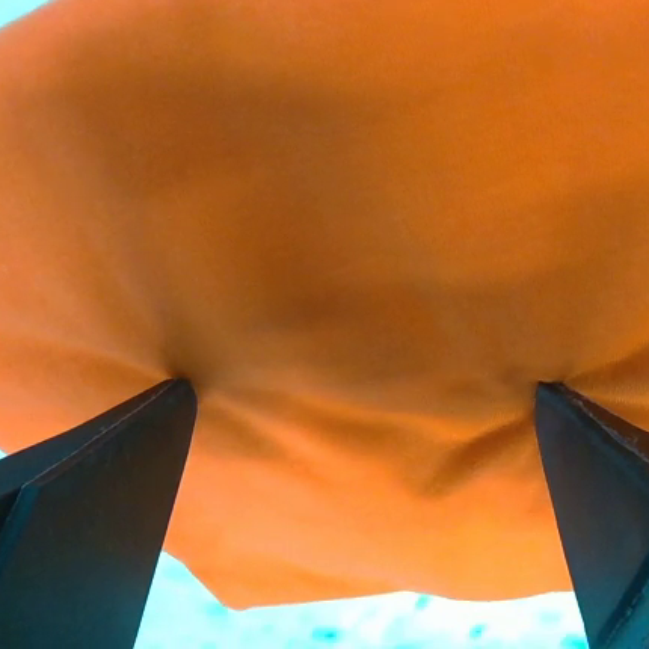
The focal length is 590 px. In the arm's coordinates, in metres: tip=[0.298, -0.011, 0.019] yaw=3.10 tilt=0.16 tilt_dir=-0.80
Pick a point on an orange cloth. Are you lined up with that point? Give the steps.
Orange cloth: at (400, 150)
Going straight down, the gripper lands at: (362, 388)
Offset right in the image ≈ 0.007 m
Offset up in the image ≈ 0.064 m
Image right, in the arm's axes = (cos(yaw), sin(yaw)) = (cos(3.10), sin(3.10)) = (-0.999, 0.042)
Image up, in the arm's axes = (-sin(yaw), cos(yaw)) = (-0.042, -0.999)
Move = offset right · image right + offset up · image up = 0.007 · (-0.999, 0.042) + 0.064 · (-0.042, -0.999) = (-0.010, -0.064) m
Target = tip + move = (0.298, -0.011) + (-0.010, -0.064) = (0.288, -0.075) m
Length of the move = √((-0.010)² + (-0.064)²) = 0.065 m
Lined up (within 0.02 m)? 0.065 ≥ 0.02, so no
